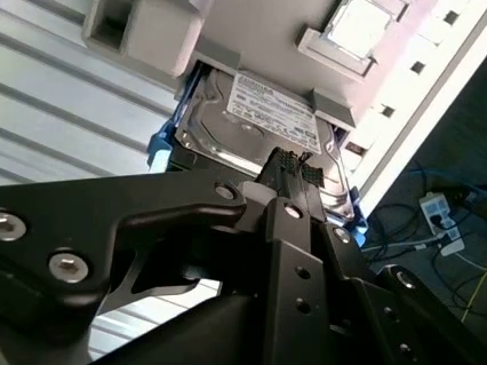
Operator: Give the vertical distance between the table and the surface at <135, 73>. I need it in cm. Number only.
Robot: 0.0
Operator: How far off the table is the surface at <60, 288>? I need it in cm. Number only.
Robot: 29.8
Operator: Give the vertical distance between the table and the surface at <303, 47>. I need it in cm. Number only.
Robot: 1.8
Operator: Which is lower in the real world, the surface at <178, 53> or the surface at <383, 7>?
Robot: surface at <383, 7>
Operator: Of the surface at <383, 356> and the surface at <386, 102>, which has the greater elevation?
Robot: surface at <383, 356>
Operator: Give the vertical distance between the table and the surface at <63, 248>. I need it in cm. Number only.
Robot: 29.0
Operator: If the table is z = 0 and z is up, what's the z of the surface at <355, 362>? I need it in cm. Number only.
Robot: 29.0
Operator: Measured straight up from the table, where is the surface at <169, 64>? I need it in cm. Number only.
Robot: 14.4
